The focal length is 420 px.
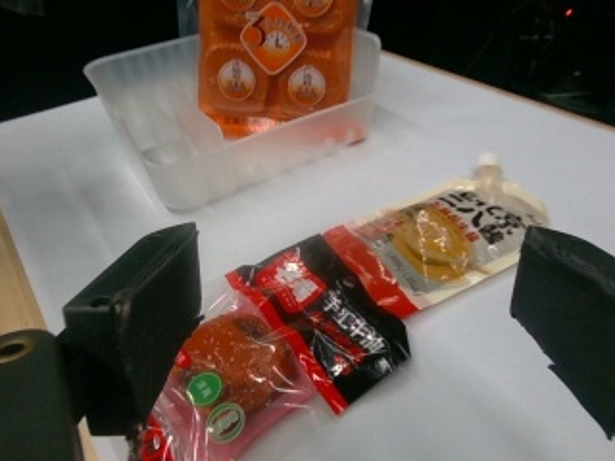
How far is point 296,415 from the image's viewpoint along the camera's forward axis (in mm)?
214

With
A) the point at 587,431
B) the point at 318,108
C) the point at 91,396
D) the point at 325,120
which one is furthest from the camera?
the point at 318,108

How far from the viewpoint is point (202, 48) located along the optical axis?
1.315 ft

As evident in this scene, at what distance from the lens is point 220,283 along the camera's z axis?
0.286m

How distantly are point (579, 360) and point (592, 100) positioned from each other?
6.561 feet

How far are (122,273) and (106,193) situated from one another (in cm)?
33.8

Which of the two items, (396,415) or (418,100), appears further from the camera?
(418,100)

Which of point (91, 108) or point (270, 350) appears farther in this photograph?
point (91, 108)

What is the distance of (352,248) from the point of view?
0.933ft

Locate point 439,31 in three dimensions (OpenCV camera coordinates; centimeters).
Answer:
(47.3, -71.4, 148.2)

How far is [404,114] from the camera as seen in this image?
17.90 inches

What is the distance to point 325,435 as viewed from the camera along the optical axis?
0.206m

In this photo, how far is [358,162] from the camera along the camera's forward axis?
0.388 meters

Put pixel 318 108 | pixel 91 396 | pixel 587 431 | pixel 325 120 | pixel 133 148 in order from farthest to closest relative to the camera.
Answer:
pixel 318 108, pixel 325 120, pixel 133 148, pixel 587 431, pixel 91 396

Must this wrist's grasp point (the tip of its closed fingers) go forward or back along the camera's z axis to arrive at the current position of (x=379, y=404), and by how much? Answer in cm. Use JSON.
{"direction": "forward", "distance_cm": 10.5}

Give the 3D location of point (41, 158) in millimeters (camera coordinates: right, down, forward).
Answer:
(-269, -73, 424)

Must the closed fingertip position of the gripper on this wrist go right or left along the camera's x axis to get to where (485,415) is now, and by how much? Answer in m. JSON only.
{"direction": "right", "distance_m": 0.079}

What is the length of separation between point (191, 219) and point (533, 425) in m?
0.267

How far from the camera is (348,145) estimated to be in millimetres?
410

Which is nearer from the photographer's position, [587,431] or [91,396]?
[91,396]

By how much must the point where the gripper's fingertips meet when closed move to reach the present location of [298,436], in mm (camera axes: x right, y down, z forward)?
(-15, 96, 94)

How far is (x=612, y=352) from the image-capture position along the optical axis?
66 millimetres

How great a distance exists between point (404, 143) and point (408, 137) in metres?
0.012

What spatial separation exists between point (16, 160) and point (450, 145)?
433 millimetres

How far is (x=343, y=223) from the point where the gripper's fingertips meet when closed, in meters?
0.204

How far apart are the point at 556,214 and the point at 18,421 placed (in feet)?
1.168

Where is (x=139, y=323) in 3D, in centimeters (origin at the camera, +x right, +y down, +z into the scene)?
(-2.7, 1.5, 6.8)
